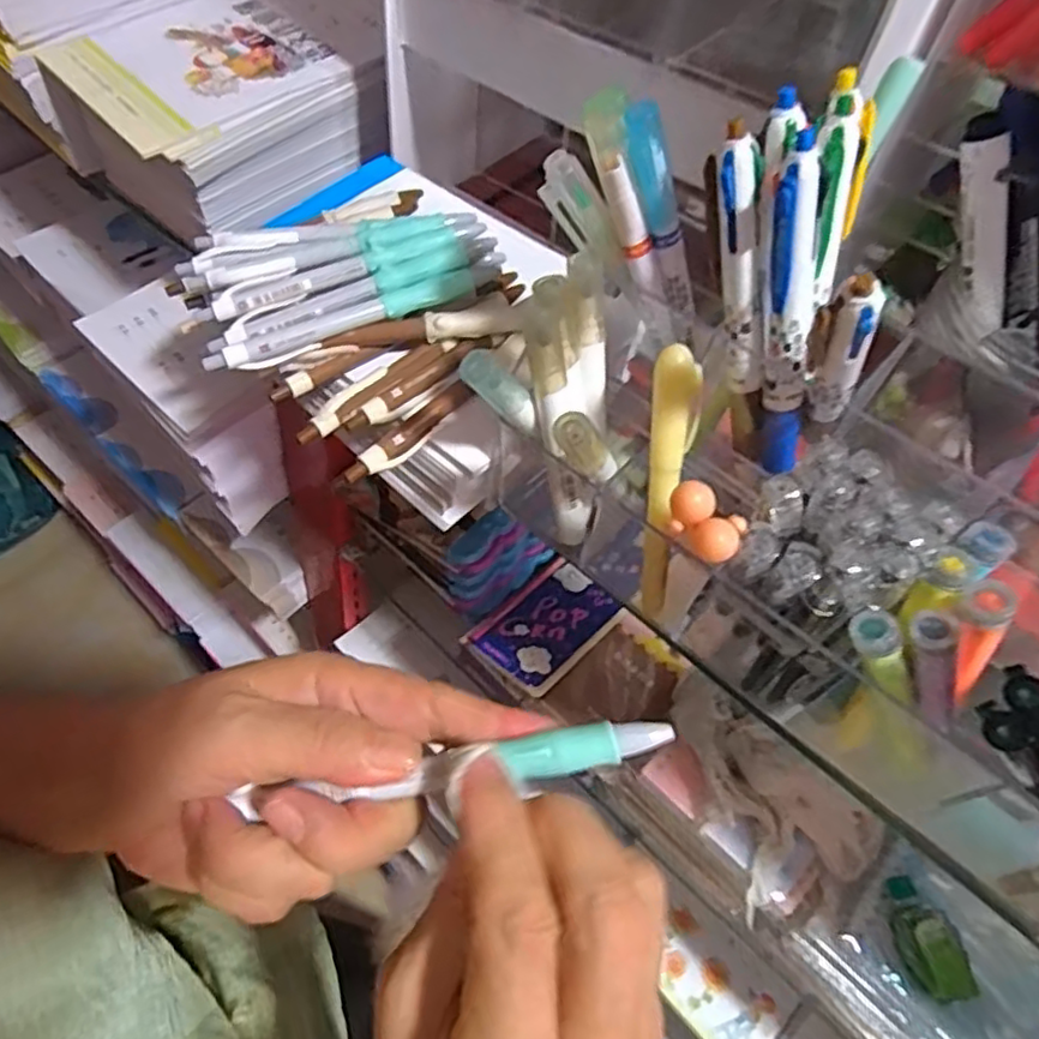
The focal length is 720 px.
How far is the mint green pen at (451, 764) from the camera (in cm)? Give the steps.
Edge pixels: (245, 818), (674, 739)
Real size parallel to the image plane ≈ 12.9 cm
Size in the image = √((674 - 245)² + (818 - 739)²) = 436 px
Depth = focal length × real size / size in the image = 720 × 12.9 / 436 = 21.3 cm
